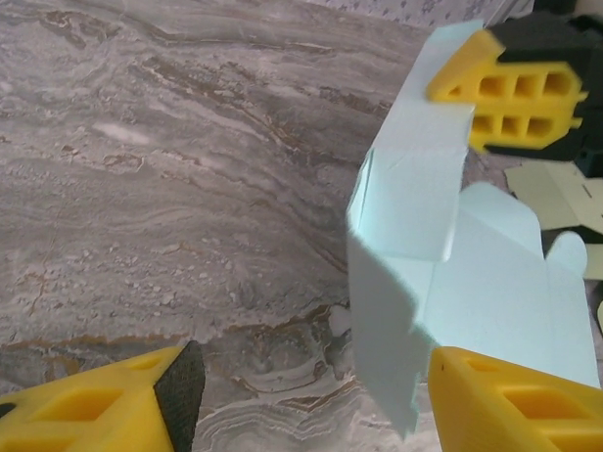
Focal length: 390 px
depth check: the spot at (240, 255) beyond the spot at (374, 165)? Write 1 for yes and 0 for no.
1
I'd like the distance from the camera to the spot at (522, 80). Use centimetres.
16.4
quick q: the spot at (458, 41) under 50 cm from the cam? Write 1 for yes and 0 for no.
1
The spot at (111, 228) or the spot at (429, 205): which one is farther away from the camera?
spot at (111, 228)
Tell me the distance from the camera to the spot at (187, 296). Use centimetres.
19.5
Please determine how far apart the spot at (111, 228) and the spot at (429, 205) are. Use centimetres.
16.0
